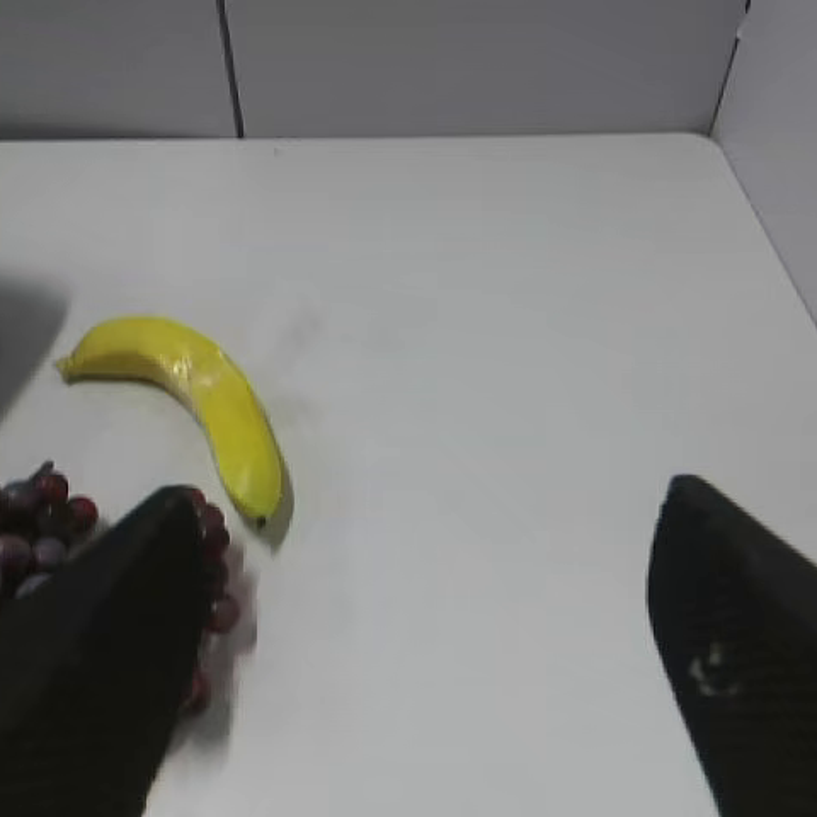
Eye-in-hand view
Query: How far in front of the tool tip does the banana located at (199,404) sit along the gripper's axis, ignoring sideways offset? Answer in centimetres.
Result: 33.2 cm in the pointing direction.
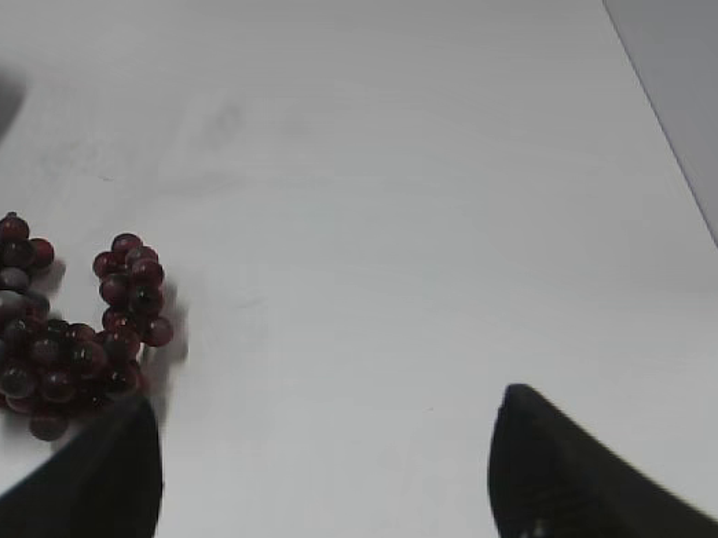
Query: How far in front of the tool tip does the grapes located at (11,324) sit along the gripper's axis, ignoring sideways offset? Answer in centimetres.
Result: 20.3 cm in the pointing direction.
